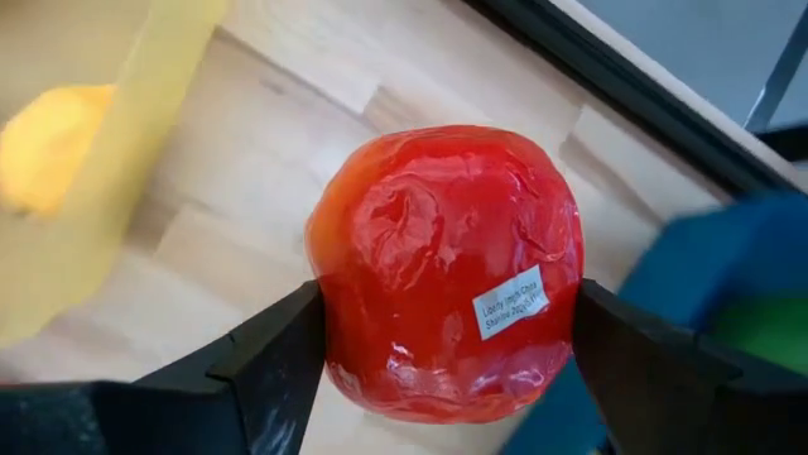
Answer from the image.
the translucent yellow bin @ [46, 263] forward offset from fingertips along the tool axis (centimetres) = 5.2
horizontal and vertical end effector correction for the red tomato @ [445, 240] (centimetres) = 0.3 to the left, then 2.3 up
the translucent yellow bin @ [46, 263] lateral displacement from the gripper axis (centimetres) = 15.7 to the left
